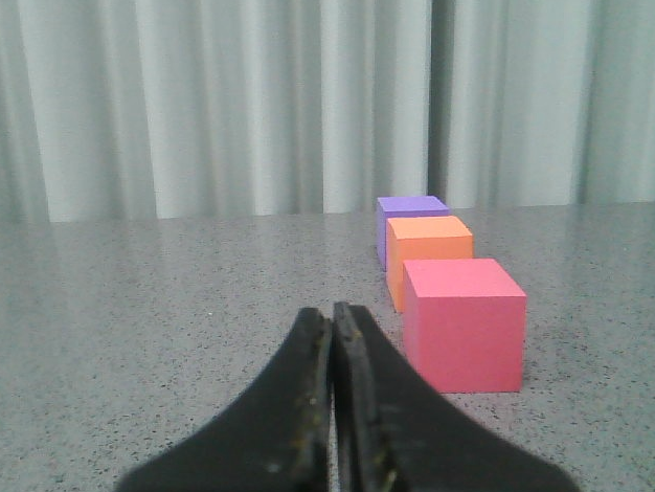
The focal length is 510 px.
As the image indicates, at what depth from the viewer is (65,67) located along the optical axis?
0.656 metres

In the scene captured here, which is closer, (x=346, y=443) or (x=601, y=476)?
(x=346, y=443)

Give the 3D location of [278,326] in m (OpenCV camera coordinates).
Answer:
(-0.037, 0.060, 0.391)

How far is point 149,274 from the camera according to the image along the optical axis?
50.7cm

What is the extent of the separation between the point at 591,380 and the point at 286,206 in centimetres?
49.3

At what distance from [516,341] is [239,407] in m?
0.250

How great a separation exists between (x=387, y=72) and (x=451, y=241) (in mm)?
374

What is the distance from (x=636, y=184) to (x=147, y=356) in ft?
2.298

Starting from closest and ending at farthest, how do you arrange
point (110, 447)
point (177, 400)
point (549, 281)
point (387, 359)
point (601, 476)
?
point (387, 359)
point (601, 476)
point (110, 447)
point (177, 400)
point (549, 281)

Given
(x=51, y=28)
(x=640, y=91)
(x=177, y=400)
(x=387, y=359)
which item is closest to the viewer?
(x=387, y=359)

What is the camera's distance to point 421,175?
2.319 ft

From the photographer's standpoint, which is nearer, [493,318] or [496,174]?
[493,318]

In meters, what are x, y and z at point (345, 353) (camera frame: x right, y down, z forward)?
(0.004, 0.021, 0.100)

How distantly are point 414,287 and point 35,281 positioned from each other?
0.388m

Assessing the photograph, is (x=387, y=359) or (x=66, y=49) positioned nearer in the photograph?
(x=387, y=359)

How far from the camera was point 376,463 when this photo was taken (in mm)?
69

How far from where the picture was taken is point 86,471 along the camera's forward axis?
254 millimetres

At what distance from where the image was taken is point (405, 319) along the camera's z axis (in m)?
0.340

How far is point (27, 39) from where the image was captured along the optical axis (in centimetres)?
62.7

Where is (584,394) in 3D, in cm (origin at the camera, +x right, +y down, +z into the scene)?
(14.7, 8.5, 30.0)

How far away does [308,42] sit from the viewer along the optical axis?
0.679 m

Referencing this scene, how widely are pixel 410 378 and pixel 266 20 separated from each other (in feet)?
2.126

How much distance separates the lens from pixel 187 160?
2.311 feet
